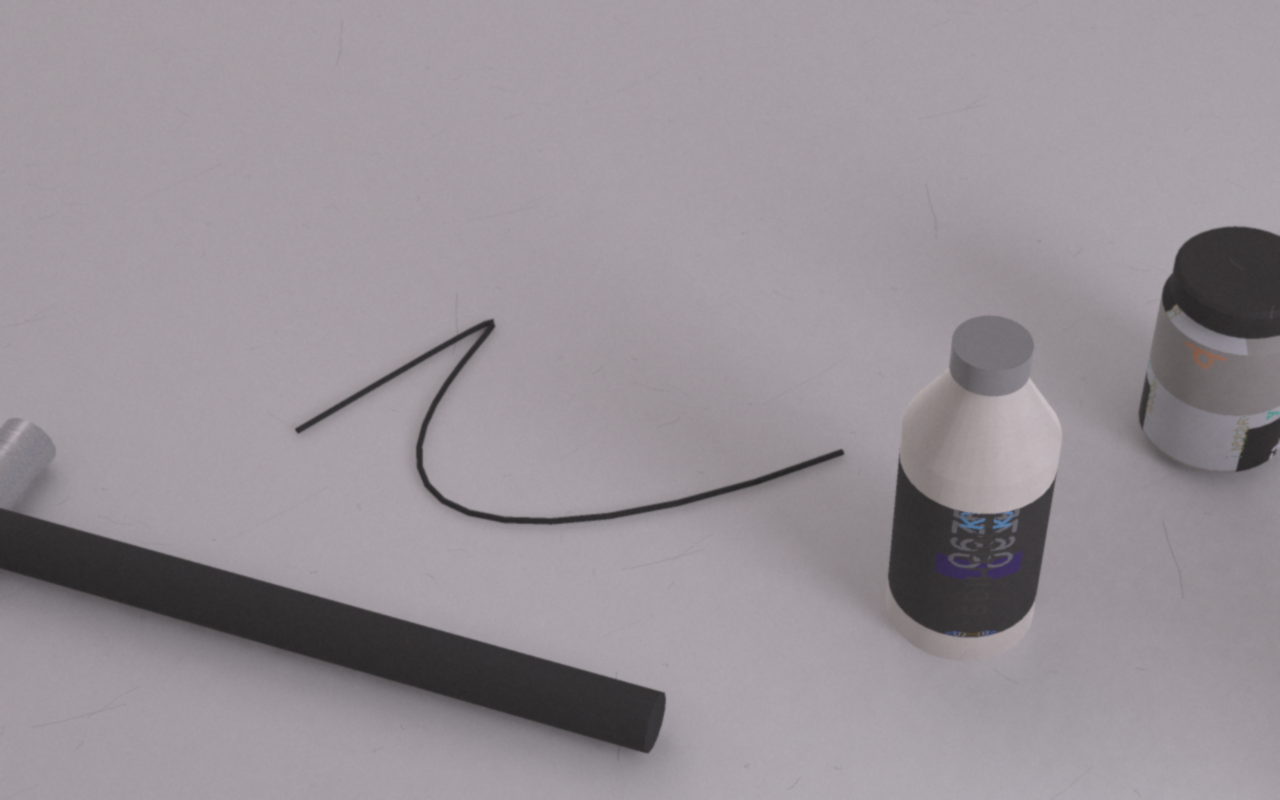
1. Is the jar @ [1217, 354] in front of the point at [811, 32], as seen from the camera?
Yep
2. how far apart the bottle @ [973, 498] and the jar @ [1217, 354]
0.154m
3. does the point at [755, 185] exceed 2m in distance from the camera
Nope
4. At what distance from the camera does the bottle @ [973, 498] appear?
0.801m
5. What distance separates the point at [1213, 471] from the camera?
0.931m
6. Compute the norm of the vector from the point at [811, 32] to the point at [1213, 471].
0.381m
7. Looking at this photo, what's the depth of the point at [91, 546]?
0.888m
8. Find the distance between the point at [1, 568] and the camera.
0.903m
